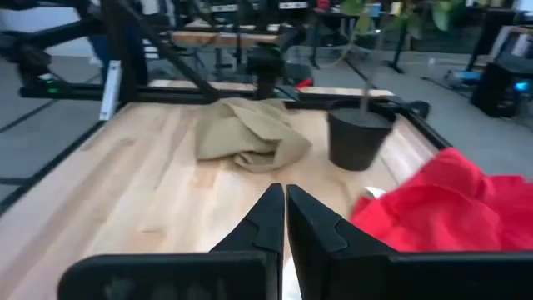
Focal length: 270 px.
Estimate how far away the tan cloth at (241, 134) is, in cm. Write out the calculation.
Actual size ≈ 21.5 cm
Edge pixels: (196, 132), (304, 137)
Size in the image = √((304 − 196)² + (137 − 132)²) = 108 px
Depth = focal length × actual size ÷ size in the image = 270 × 21.5 ÷ 108 = 53.8 cm
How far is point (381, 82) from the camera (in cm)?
375.9
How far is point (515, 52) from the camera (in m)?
3.10
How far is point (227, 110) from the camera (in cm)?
58.1
